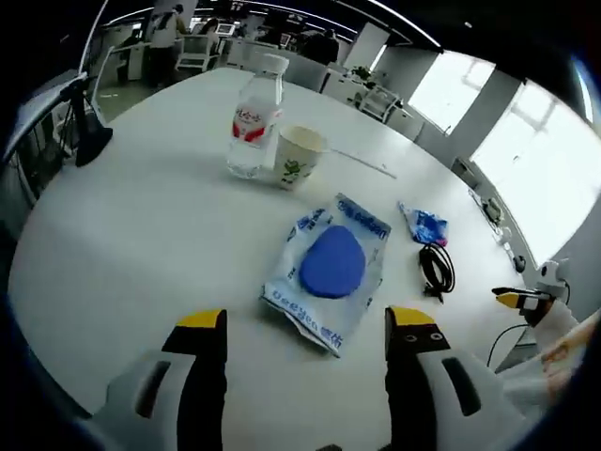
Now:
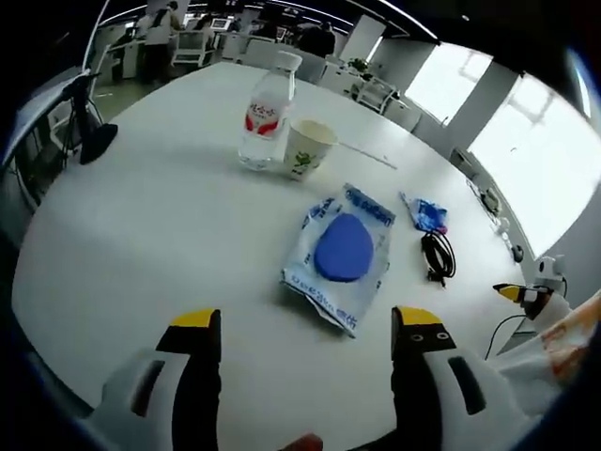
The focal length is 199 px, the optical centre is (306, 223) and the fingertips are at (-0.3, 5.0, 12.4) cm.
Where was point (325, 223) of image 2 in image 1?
[314, 235]
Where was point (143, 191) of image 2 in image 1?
[131, 196]
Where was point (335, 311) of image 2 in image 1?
[319, 329]
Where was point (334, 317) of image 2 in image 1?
[317, 335]
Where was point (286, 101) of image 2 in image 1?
[274, 107]
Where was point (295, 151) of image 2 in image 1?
[283, 159]
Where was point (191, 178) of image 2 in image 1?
[178, 185]
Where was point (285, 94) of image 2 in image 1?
[272, 99]
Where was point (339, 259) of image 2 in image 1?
[327, 274]
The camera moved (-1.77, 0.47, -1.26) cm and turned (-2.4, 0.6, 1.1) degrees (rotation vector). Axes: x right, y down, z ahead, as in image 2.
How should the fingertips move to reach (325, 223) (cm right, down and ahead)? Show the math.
Match in image 1: (314, 235)
Lens distortion: small
Without the rotation = (314, 235) rotated by (2.4, -0.6, -1.1) degrees = (312, 227)
Shift in x = 312 - 325 = -13 px
Pixels from centre = 312 - 306 = 6 px
Depth = (focal length * move right - pixels from centre * move ahead) / shift = (199 * (-1.77) - 6 * (-1.26)) / (-13) = (-352.23 - (-7.56)) / (-13) = -344.67 / (-13) = 26.5 cm
Right of the camera = (x - centre x) * depth / focal length = (325 - 306) * 26.5 / 199 = 2.5 cm
Down from the camera = (y - centre y) * depth / focal length = (223 - 223) * 26.5 / 199 = 0.0 cm
Offset = (right, down, depth) - fingertips = (2.5, 0.0, 26.5) - (-0.3, 5.0, 12.4) = (2.8, -5.0, 14.1) cm
Between the fingers? no
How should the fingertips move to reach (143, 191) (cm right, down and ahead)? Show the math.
Match in image 1: (131, 196)
Lens distortion: too large to triangulate
Estimated depth: about 19.1 cm
Right of the camera: about -21.3 cm
Down from the camera: about -4.2 cm
Offset = (right, down, depth) - fingertips = (-21.3, -4.2, 19.1) - (-0.3, 5.0, 12.4) = (-21.0, -9.2, 6.7) cm
Between the fingers? no
